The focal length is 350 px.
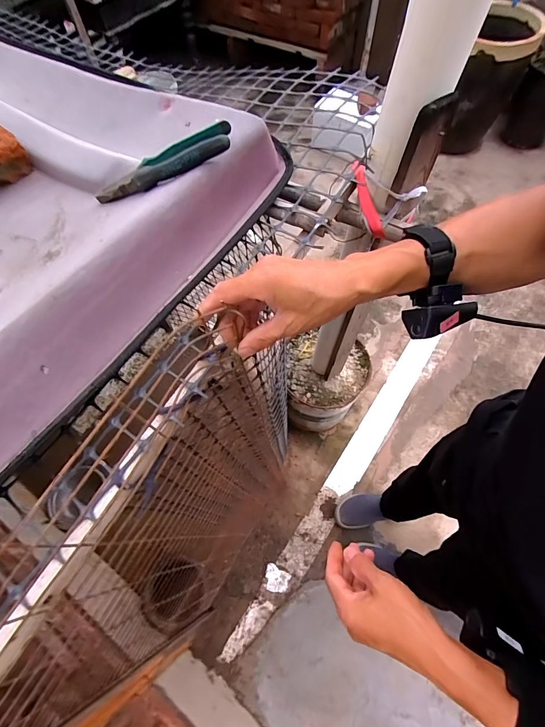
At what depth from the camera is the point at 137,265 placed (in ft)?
1.22

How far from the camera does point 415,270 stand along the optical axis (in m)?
0.31

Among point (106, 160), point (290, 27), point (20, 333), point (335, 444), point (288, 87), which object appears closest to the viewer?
point (20, 333)

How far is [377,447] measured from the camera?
1312 mm

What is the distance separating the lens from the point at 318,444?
131.7cm

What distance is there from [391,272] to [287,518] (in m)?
1.10

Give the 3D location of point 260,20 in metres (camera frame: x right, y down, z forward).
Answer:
(-0.072, -2.074, 2.105)

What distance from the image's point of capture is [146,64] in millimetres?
831

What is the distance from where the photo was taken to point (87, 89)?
0.60 metres

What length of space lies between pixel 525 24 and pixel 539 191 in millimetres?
2320

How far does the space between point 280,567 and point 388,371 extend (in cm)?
83.8

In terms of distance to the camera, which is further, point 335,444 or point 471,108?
point 471,108

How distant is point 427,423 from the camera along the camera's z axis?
53.09 inches

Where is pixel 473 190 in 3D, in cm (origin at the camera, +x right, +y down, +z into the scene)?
(111.2, -95.8, 192.6)

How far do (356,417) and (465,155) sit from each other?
1691 millimetres

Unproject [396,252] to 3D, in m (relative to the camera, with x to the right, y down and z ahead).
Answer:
(0.111, -0.099, 0.311)

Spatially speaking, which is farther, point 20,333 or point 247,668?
point 247,668

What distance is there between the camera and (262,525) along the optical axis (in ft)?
3.94

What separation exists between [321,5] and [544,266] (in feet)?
7.90

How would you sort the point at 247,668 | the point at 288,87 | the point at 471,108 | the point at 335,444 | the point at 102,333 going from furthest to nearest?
the point at 471,108 → the point at 335,444 → the point at 247,668 → the point at 288,87 → the point at 102,333

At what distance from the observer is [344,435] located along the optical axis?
1332mm

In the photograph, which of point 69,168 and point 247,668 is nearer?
point 69,168

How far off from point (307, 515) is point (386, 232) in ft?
3.31
